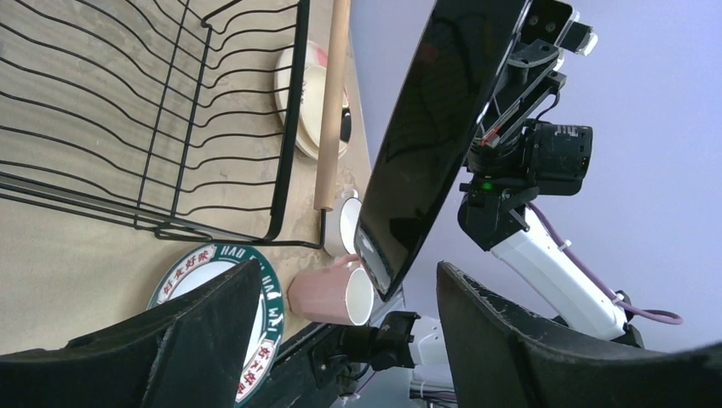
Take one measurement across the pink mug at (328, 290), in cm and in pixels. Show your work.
Physical size ≈ 8.6 cm
Opposite edges: (321, 269), (341, 324)
Size in pixels = √((341 − 321)² + (324 − 269)²) = 59 px
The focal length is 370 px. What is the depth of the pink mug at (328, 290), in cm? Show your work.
Distance = focal length × physical size ÷ size in pixels = 370 × 8.6 ÷ 59 = 53.9 cm
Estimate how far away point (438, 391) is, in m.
0.896
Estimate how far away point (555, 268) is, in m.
0.429
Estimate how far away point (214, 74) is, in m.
0.477
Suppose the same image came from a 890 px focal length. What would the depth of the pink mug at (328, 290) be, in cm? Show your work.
Distance = focal length × physical size ÷ size in pixels = 890 × 8.6 ÷ 59 = 129.7 cm
